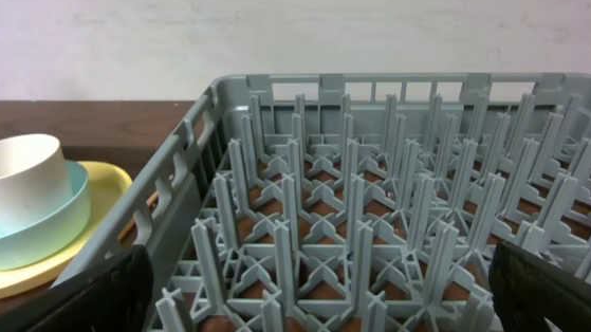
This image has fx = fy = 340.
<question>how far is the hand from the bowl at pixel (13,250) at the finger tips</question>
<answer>About 0.312 m from the bowl at pixel (13,250).</answer>
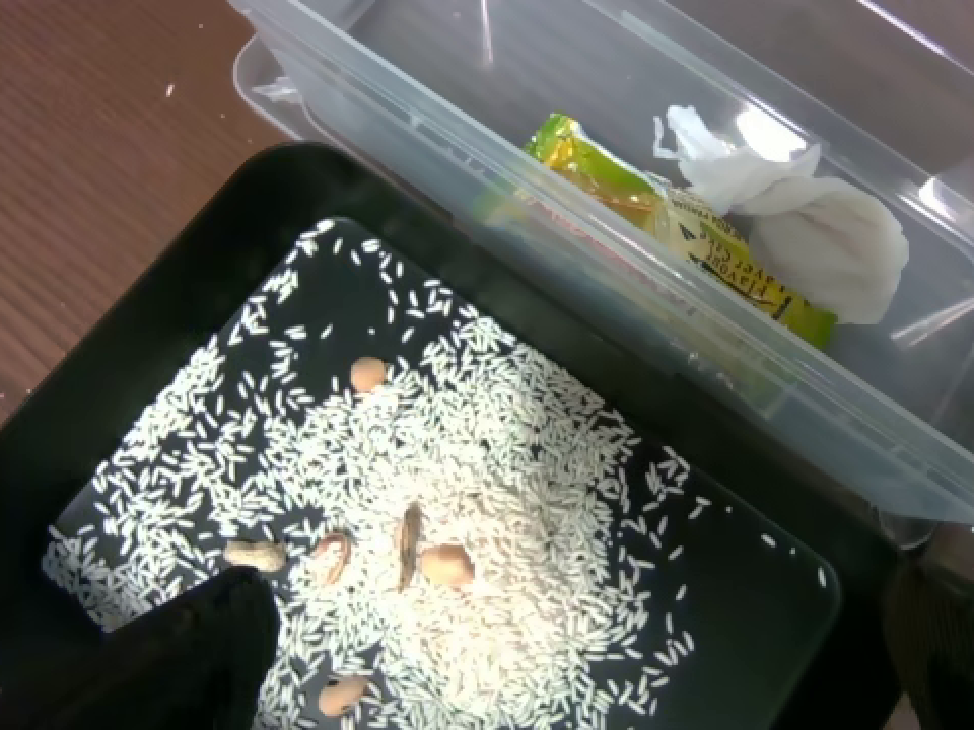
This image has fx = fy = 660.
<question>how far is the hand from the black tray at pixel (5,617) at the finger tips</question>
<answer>About 0.228 m from the black tray at pixel (5,617).</answer>
